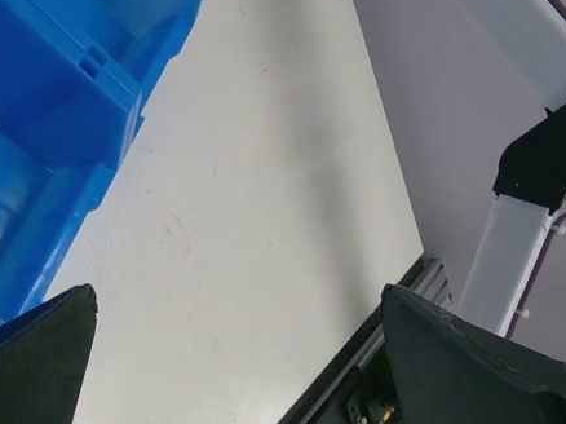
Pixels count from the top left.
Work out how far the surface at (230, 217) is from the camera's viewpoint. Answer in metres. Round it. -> roughly 0.50 meters
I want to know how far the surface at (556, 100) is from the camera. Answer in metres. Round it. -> roughly 0.49 meters
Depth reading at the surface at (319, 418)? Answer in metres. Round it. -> roughly 0.57 meters
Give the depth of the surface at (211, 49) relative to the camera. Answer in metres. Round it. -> roughly 0.52 meters
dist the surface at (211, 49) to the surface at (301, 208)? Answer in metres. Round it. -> roughly 0.20 meters
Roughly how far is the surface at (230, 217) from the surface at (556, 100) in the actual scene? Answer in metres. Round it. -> roughly 0.32 meters
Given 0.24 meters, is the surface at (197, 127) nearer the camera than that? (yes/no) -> no
